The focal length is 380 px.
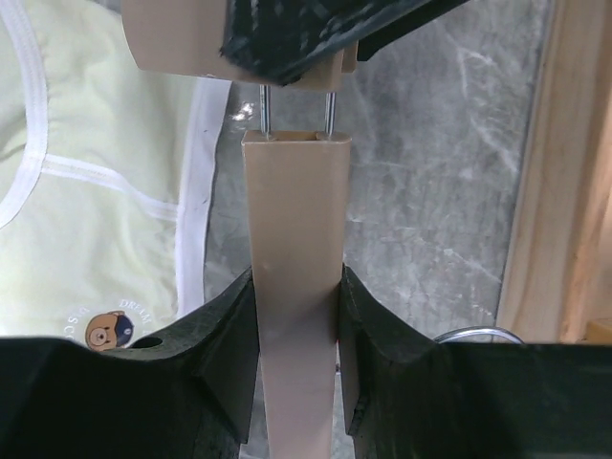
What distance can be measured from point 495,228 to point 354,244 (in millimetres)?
110

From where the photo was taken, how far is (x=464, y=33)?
0.224 metres

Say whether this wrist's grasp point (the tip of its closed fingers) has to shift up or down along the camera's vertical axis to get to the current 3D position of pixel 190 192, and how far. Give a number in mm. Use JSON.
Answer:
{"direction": "up", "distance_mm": 36}

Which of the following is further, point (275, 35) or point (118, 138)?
point (118, 138)

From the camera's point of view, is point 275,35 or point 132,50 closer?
point 275,35

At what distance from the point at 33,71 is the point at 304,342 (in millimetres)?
159

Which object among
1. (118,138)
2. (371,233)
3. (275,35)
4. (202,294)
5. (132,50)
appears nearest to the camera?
(275,35)

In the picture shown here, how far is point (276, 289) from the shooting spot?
0.117 metres

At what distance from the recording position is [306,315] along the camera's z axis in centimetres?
9.4

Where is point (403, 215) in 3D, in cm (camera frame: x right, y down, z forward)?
(5.7, -0.8, 24.0)

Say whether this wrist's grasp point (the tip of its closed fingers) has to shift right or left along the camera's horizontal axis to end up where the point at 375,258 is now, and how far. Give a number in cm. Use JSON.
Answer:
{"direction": "right", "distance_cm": 4.5}

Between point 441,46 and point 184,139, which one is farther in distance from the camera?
point 441,46

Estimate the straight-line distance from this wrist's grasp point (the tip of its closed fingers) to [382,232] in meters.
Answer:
0.102

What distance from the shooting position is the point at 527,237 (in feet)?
0.846

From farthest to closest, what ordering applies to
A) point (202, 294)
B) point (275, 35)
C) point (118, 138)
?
point (202, 294) > point (118, 138) > point (275, 35)

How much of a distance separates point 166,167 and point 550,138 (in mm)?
232

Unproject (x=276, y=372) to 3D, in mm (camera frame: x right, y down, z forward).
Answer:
(-8, 30, 77)

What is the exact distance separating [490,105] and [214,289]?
0.207 meters

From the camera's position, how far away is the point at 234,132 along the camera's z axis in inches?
7.70

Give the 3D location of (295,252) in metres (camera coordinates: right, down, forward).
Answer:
(-0.005, 0.007, 0.110)

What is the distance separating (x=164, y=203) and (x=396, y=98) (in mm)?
142

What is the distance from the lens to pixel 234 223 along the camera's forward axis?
20.6 centimetres

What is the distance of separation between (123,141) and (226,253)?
0.077 meters

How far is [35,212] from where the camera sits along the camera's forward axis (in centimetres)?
17.0

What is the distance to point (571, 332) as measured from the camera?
0.236 metres

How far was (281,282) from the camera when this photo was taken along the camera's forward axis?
116 mm

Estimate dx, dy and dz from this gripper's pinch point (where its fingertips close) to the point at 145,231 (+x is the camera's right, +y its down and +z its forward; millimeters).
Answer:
(-76, -16, 33)
